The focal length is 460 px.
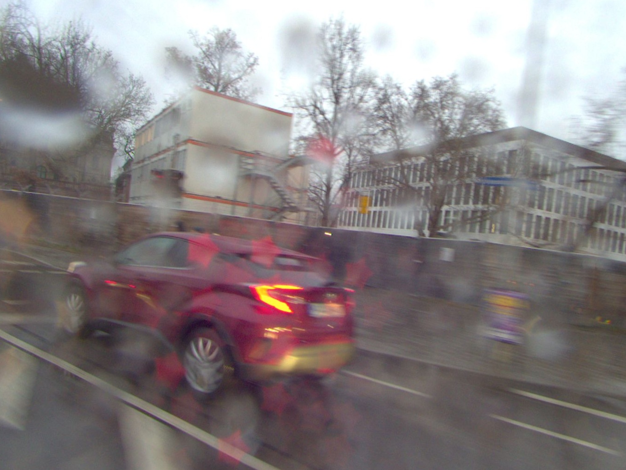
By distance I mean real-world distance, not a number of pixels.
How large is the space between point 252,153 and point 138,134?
53.6ft

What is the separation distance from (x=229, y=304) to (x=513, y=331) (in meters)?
5.48

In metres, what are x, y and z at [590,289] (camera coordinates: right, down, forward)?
(8.29, 1.57, 13.29)

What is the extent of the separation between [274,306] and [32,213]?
3785 mm

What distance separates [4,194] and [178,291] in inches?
109

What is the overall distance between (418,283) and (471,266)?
203 cm

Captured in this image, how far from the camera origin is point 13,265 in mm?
5719

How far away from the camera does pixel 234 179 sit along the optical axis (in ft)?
87.1

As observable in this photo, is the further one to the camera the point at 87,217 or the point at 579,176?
the point at 87,217

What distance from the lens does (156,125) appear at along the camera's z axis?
33550 mm

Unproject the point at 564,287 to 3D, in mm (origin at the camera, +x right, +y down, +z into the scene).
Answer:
(7663, 1538, 13552)

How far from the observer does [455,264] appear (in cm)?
1550

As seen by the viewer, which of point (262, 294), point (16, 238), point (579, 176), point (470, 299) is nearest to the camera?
point (262, 294)

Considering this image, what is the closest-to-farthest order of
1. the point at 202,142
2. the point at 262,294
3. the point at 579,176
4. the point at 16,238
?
the point at 262,294, the point at 16,238, the point at 579,176, the point at 202,142

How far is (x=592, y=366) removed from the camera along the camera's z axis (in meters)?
8.31

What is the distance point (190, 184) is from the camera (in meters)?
25.4

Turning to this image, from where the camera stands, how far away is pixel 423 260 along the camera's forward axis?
1623 centimetres

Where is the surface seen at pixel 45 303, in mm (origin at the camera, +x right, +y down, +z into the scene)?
(-3320, 827, 5816)

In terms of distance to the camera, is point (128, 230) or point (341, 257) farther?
point (341, 257)

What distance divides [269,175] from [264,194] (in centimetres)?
276

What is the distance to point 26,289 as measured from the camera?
5.70 m

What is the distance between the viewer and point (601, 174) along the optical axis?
14.3 m
